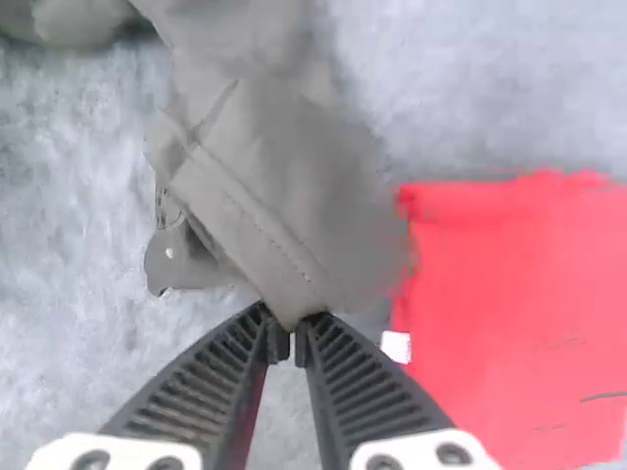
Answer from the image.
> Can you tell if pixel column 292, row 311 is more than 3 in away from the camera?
Yep.
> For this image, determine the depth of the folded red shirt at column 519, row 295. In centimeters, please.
About 22.9 cm.
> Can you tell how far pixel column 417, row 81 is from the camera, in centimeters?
About 25.0 cm.
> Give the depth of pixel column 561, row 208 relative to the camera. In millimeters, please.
About 217 mm.
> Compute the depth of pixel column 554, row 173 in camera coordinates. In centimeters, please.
About 24.0 cm.
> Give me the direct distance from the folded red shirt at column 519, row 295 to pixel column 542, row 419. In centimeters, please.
About 7.6 cm.
